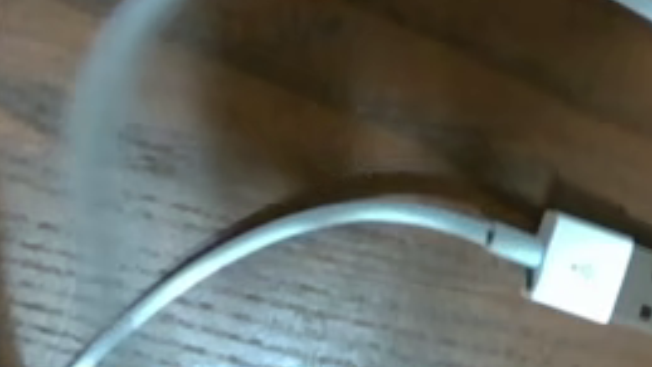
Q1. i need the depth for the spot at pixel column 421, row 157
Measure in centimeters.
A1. The z-distance from the camera to the spot at pixel column 421, row 157 is 12.5 cm.

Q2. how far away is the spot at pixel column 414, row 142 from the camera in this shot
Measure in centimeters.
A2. The camera is separated from the spot at pixel column 414, row 142 by 12.5 cm.

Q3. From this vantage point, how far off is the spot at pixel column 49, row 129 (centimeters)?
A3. The spot at pixel column 49, row 129 sits 12.5 cm from the camera.

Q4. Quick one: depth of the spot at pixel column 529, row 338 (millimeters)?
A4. The spot at pixel column 529, row 338 appears at a camera distance of 133 mm.

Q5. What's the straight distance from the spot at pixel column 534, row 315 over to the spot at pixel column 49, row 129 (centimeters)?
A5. Measured in 3D, the distance from the spot at pixel column 534, row 315 to the spot at pixel column 49, row 129 is 8.1 cm.

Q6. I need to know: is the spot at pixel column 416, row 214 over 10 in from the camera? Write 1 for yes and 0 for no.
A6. 0

